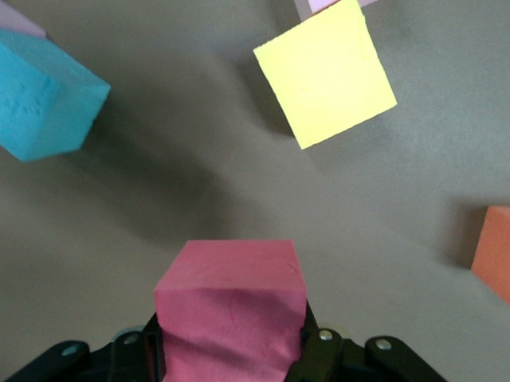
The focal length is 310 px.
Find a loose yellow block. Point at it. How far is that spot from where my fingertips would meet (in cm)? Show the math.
Where the fingertips would meet: at (236, 304), depth ≈ 16.4 cm
Loose yellow block: at (325, 83), depth ≈ 17.0 cm
Ahead = object depth − fingertip depth = 17.0 − 16.4 = 0.6 cm
Right of the fingertips ≈ 4.9 cm
Down from the fingertips ≈ -12.0 cm
Straight-line distance = √(ahead² + right² + down²) = √(0.6² + 4.9² + (-12.0)²) = 13.0 cm
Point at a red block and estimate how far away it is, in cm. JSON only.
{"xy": [231, 311], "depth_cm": 11.1}
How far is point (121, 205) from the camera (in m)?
0.266
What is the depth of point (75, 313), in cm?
30.5
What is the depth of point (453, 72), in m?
0.215
